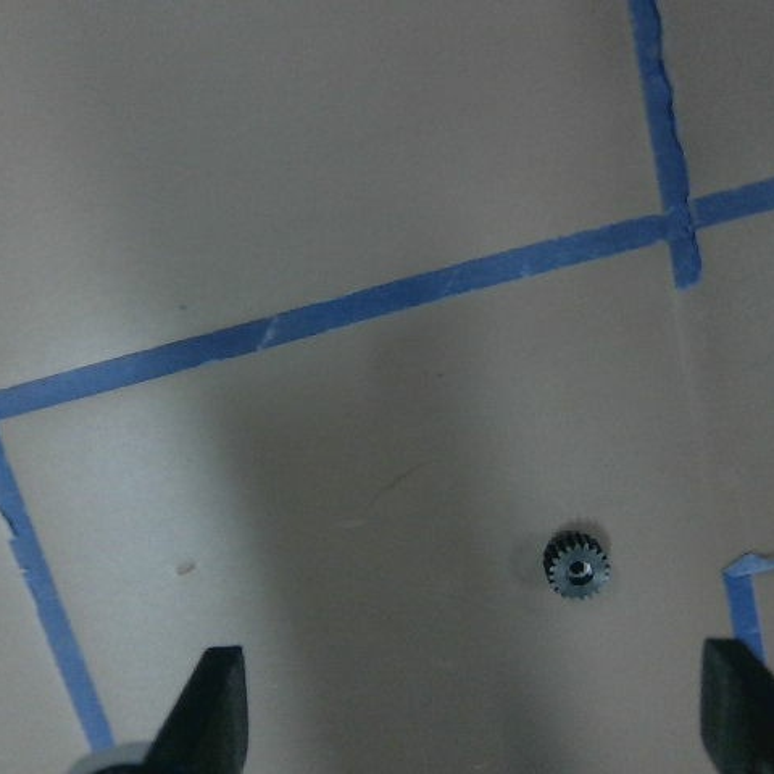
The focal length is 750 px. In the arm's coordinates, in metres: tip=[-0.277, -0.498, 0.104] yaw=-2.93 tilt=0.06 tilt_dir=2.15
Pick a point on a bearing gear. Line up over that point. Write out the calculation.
Bearing gear: at (576, 565)
Where the gripper would land: (441, 504)
Error right in the image ≈ 0.046 m
Error up in the image ≈ -0.022 m
Image right, in the arm's axes = (cos(yaw), sin(yaw)) = (cos(-2.93), sin(-2.93)) = (-0.978, -0.210)
Image up, in the arm's axes = (-sin(yaw), cos(yaw)) = (0.210, -0.978)
Move = error right × image right + error up × image up = 0.046 × (-0.978, -0.210) + (-0.022) × (0.210, -0.978) = (-0.050, 0.012) m
Goal = tip + move = (-0.277, -0.498) + (-0.050, 0.012) = (-0.327, -0.486) m
Length of the move = √((-0.050)² + 0.012²) = 0.051 m
Lined up before the move (within 0.02 m)? 0.051 ≥ 0.02, so no
